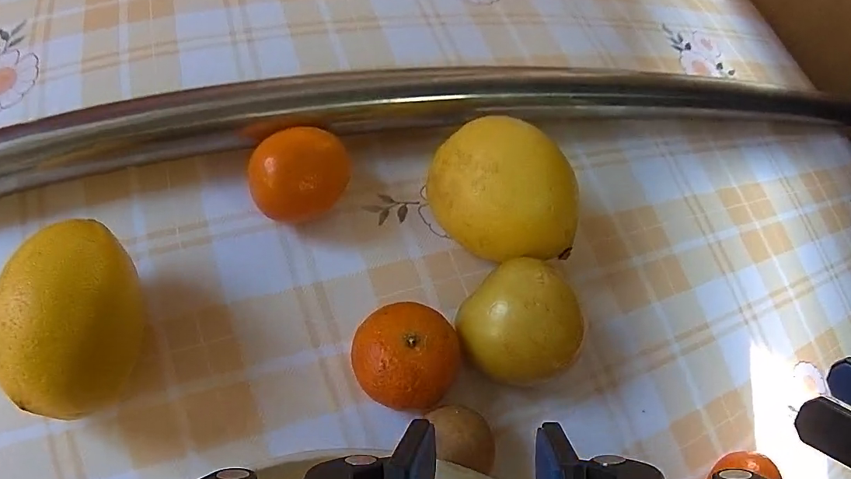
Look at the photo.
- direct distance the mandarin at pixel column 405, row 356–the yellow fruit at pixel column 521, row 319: 41 mm
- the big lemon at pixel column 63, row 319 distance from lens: 132 mm
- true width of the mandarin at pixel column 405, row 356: 37 mm
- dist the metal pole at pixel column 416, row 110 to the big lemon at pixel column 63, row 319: 162 mm
